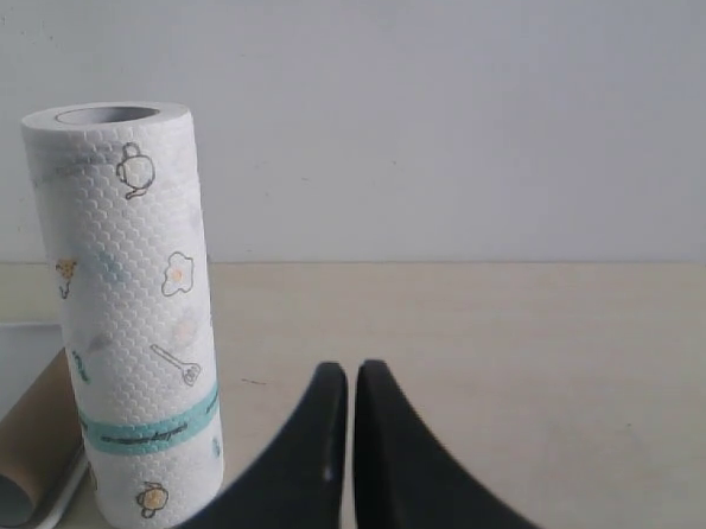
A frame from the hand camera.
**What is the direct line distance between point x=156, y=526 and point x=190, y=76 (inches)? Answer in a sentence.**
Going straight from point x=156, y=526 to point x=190, y=76 covers 18 in.

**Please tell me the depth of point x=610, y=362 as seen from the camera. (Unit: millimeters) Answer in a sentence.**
Seen from the camera, point x=610, y=362 lies at a depth of 521 mm.

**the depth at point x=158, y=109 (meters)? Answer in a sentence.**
The depth of point x=158, y=109 is 0.32 m.

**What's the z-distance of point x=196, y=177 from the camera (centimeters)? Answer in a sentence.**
Point x=196, y=177 sits 32 cm from the camera.

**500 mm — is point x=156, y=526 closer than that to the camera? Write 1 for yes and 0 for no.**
1

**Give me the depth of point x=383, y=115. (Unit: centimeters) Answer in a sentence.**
In camera coordinates, point x=383, y=115 has a depth of 64 cm.

